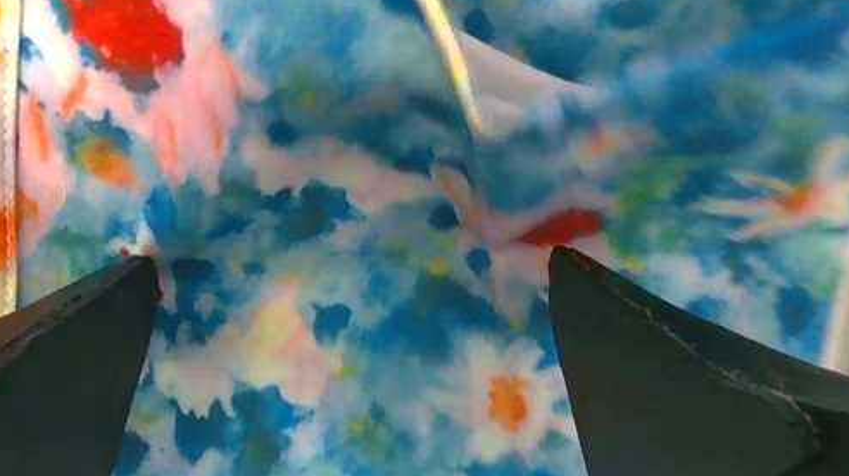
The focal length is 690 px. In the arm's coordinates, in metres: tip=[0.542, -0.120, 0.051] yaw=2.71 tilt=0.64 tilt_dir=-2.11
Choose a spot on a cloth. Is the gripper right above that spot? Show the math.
Cloth: at (327, 54)
Going straight down, the gripper lands at: (349, 258)
Offset right in the image ≈ -0.003 m
Offset up in the image ≈ 0.046 m
Image right, in the arm's axes = (cos(yaw), sin(yaw)) = (cos(2.71), sin(2.71)) = (-0.908, 0.418)
Image up, in the arm's axes = (-sin(yaw), cos(yaw)) = (-0.418, -0.908)
Move = offset right × image right + offset up × image up = -0.003 × (-0.908, 0.418) + 0.046 × (-0.418, -0.908) = (-0.017, -0.043) m
Target = tip + move = (0.542, -0.120) + (-0.017, -0.043) = (0.525, -0.163) m
Distance to move = √((-0.017)² + (-0.043)²) = 0.046 m
Lined up (within 0.02 m)? 0.046 ≥ 0.02, so no
